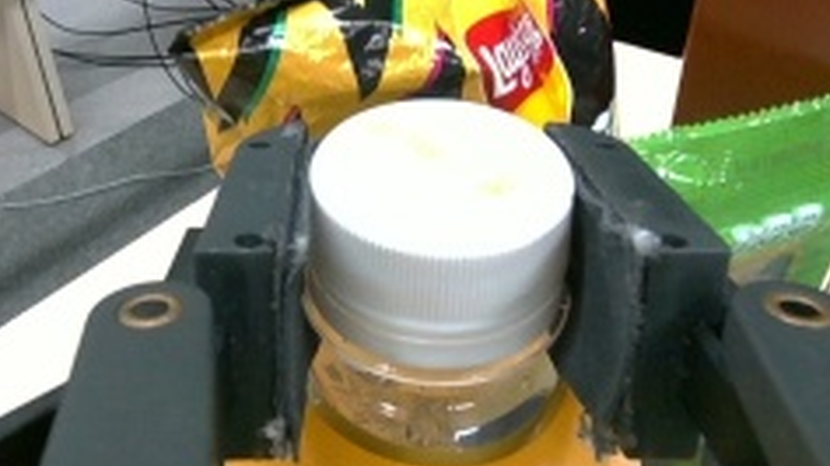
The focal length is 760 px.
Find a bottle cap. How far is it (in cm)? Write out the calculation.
Pixel: (439, 176)
Edges: (313, 233), (569, 233)
Apparent span = 569 − 313 = 256 px
True span ≈ 2.8 cm
Depth = focal length × true span / apparent span = 760 × 2.8 / 256 = 8.3 cm
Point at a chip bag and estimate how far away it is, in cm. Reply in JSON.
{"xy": [464, 15], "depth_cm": 20.1}
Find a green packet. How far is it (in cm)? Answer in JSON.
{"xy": [765, 169], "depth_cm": 19.0}
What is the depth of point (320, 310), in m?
0.088
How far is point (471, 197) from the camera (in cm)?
8.4
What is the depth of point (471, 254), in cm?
7.7
